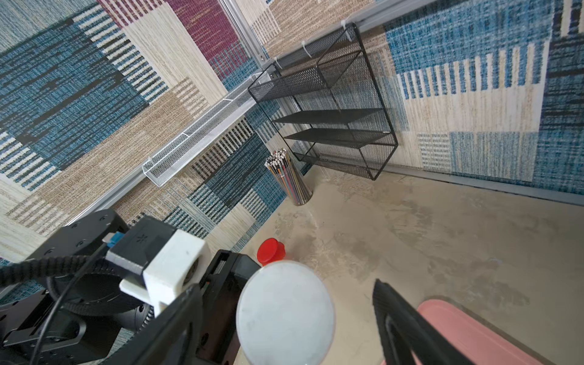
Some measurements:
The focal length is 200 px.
The range from the camera to the spot at (197, 256) is 123 mm.
The camera is separated from the spot at (397, 210) by 517 mm.
The segment joining the spot at (75, 226) and the spot at (363, 255) has a length of 494 mm.
Relative to the camera, the spot at (448, 292) sits at a depth of 359 mm.
Judging by eye, the spot at (363, 255) is 485 mm from the camera.
Depth-wise, of the spot at (75, 226) and the spot at (419, 100), the nearer is the spot at (75, 226).
The z-distance from the camera to the spot at (126, 38) is 525 mm.
The spot at (126, 38) and the spot at (448, 292) sit about 889 mm from each other.
